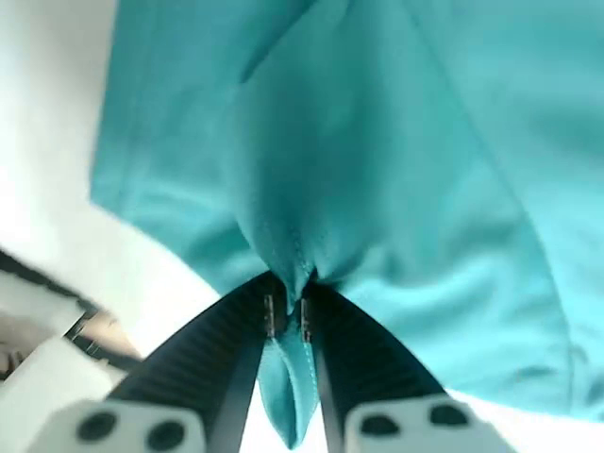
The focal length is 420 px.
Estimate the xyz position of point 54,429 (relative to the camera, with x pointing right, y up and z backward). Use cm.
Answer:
(-4.2, -3.3, -7.0)

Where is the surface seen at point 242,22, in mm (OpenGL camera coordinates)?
(-16, 48, -100)

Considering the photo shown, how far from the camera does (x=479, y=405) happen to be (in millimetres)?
162

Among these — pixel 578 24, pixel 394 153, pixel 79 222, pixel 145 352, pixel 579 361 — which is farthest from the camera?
pixel 145 352

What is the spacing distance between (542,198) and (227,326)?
8.7 centimetres

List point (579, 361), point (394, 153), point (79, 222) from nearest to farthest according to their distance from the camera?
1. point (394, 153)
2. point (579, 361)
3. point (79, 222)

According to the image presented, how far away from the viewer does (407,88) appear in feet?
0.33

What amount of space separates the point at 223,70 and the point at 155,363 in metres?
0.07

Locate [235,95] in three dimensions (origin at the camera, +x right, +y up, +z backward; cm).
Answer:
(-2.0, 3.5, -11.2)

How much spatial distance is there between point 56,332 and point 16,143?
0.09 metres

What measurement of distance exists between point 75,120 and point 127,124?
1.00 inches

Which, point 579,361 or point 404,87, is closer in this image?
point 404,87

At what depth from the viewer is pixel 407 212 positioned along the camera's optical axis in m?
0.12

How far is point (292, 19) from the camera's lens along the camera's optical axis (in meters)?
0.10

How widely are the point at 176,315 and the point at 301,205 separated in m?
0.09

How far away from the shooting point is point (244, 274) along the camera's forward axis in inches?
6.02

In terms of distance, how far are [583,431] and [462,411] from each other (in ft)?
0.38

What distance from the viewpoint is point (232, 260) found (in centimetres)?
15.0

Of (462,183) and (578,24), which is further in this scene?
(462,183)

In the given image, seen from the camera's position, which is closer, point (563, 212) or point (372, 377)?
point (372, 377)

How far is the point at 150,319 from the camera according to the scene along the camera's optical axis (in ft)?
0.63

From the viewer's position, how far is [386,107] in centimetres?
10.4

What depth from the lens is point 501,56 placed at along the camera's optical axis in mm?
93
